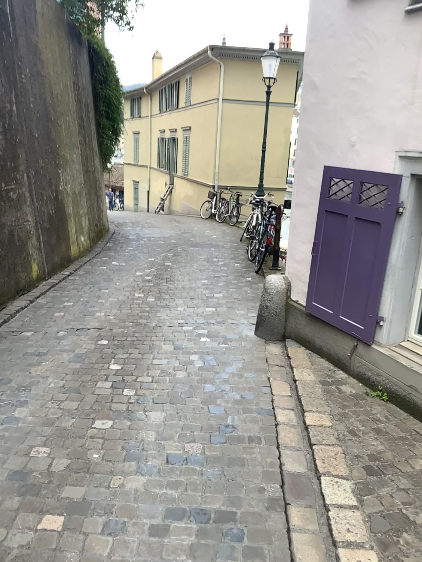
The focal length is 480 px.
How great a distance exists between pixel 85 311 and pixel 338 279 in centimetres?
261

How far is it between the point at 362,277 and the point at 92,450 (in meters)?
2.05

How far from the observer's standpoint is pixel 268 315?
4.33 m

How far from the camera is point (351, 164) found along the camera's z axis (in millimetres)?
3346

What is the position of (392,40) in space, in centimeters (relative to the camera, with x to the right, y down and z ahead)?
(112, -148, 294)

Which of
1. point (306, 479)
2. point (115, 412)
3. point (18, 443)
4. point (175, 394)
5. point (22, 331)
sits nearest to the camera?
point (306, 479)

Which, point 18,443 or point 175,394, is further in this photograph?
point 175,394

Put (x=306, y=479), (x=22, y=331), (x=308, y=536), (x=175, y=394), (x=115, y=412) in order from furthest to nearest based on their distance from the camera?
(x=22, y=331) → (x=175, y=394) → (x=115, y=412) → (x=306, y=479) → (x=308, y=536)

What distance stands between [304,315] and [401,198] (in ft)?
4.31

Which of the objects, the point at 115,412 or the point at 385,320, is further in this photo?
the point at 385,320

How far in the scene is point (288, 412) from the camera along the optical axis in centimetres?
300

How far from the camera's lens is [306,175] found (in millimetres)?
3794

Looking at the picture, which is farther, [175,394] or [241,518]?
[175,394]

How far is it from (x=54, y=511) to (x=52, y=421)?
772 millimetres

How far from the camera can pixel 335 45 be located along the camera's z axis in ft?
11.0

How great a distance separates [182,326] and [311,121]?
211cm

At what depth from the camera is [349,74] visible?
10.7ft

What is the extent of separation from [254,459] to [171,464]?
429mm

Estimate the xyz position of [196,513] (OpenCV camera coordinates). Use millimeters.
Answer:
(-64, 1009, 2103)

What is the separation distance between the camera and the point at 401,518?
209cm

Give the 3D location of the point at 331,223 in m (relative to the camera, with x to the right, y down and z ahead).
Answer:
(0.88, -0.42, 3.52)

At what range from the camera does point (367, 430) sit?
278 centimetres

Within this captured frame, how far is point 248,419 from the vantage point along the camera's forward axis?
2881 millimetres
